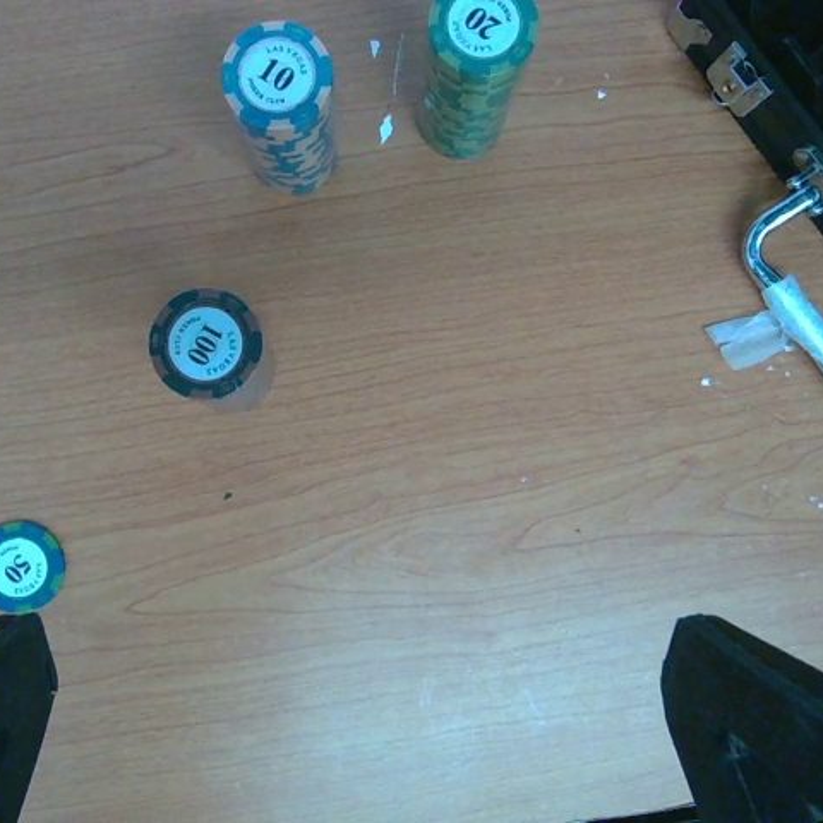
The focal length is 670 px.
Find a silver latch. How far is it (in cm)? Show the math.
Position in the image: (739, 90)
Endpoints: (717, 59), (756, 107)
Size in the image = √((756 - 717)² + (107 - 59)²) = 62 px
Real size ≈ 2.7 cm
Distance = focal length × real size / size in the image = 670 × 2.7 / 62 = 29.2 cm
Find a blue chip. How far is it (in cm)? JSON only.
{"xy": [19, 566], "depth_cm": 29.2}
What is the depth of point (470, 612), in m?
0.296
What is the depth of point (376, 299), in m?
0.302
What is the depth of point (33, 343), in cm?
30.0
